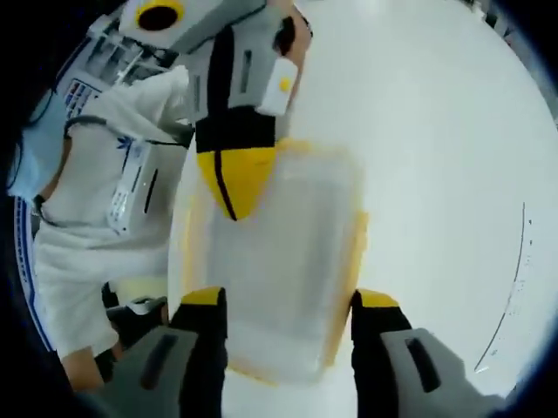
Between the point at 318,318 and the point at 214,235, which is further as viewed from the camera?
the point at 214,235

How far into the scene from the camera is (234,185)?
11.1 centimetres

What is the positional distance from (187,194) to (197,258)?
0.100 metres

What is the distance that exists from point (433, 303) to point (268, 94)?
10.17 inches

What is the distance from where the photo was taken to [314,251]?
0.639 feet

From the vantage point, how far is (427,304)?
14.8 centimetres

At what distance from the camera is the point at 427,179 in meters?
0.165

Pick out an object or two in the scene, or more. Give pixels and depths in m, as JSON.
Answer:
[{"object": "box", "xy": [282, 261], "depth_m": 0.203}]

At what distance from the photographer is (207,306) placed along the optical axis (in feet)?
0.242

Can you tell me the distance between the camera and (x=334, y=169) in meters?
0.198

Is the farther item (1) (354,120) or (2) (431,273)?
(1) (354,120)

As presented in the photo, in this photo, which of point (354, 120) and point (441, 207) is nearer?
point (441, 207)

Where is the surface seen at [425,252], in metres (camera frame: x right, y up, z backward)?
(0.152, -0.045, -0.158)

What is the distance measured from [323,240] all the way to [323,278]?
4.2cm

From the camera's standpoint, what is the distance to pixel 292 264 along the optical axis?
0.656 feet

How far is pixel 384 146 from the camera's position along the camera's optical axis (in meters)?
0.183

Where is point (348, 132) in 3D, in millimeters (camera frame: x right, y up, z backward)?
(72, 94, -197)

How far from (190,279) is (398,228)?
0.952ft
